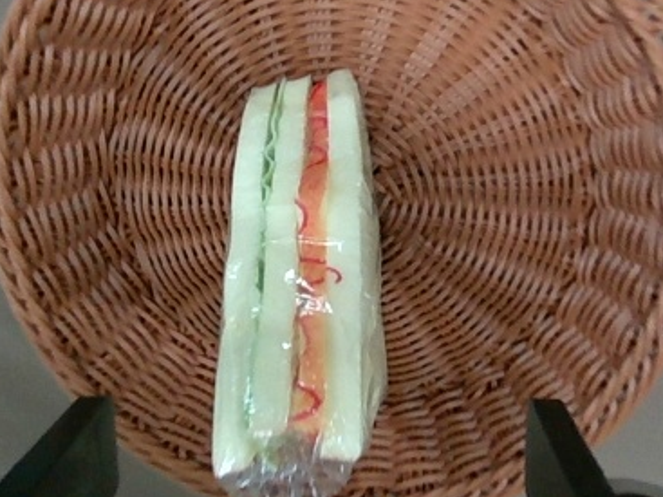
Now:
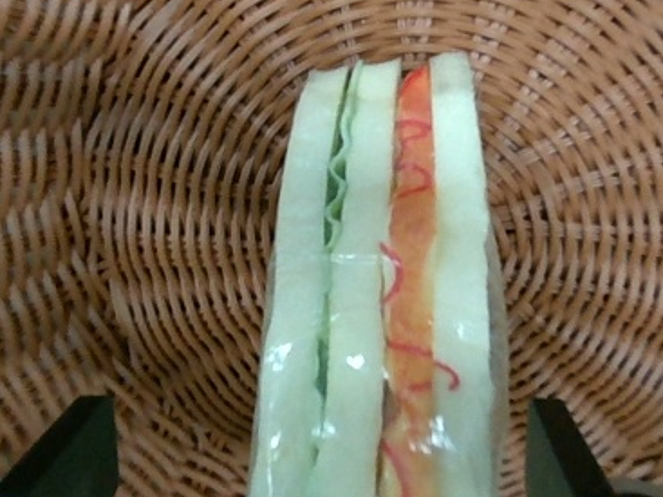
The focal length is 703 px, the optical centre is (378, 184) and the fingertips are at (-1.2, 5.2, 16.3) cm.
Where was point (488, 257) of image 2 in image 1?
[362, 202]
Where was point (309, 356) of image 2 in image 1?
[252, 270]
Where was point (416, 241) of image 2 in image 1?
[314, 194]
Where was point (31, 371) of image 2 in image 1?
[87, 304]
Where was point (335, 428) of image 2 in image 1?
[267, 308]
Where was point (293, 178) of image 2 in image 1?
[241, 161]
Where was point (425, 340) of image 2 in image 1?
[322, 254]
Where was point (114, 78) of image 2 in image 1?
[124, 101]
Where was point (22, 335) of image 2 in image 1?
[79, 281]
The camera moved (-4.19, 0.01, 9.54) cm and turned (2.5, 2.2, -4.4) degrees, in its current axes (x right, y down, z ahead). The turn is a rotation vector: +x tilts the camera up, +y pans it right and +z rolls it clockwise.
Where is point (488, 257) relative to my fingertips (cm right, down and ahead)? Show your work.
In image 1: (362, 202)
Lens distortion: small
Corrected for the turn = (362, 202) rotated by (-2.5, -2.2, 4.4) degrees = (332, 230)
Parallax in x = 332 - 488 = -156 px
Pixels from centre = 332 - 378 = -46 px
Depth = (focal length * move right - pixels from centre * move ahead) / parallax = (703 * (-4.19) - (-46) * 9.54) / (-156) = (-2945.57 - (-438.84)) / (-156) = -2506.73 / (-156) = 16.1 cm
Right of the camera = (x - centre x) * depth / focal length = (488 - 378) * 16.1 / 703 = 2.5 cm
Down from the camera = (y - centre y) * depth / focal length = (257 - 184) * 16.1 / 703 = 1.7 cm
Offset = (right, down, depth) - fingertips = (2.5, 1.7, 16.1) - (-1.2, 5.2, 16.3) = (3.7, -3.5, -0.2) cm
Between the fingers? no
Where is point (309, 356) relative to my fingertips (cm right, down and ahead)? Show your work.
In image 1: (252, 270)
Lens distortion: small
Corrected for the turn = (252, 270) rotated by (-2.5, -2.2, 4.4) degrees = (216, 291)
Parallax in x = 216 - 309 = -93 px
Pixels from centre = 216 - 378 = -162 px
Depth = (focal length * move right - pixels from centre * move ahead) / parallax = (703 * (-4.19) - (-162) * 9.54) / (-93) = (-2945.57 - (-1545.48)) / (-93) = -1400.09 / (-93) = 15.1 cm
Right of the camera = (x - centre x) * depth / focal length = (309 - 378) * 15.1 / 703 = -1.5 cm
Down from the camera = (y - centre y) * depth / focal length = (356 - 184) * 15.1 / 703 = 3.7 cm
Offset = (right, down, depth) - fingertips = (-1.5, 3.7, 15.1) - (-1.2, 5.2, 16.3) = (-0.3, -1.5, -1.2) cm
Between the fingers? maybe
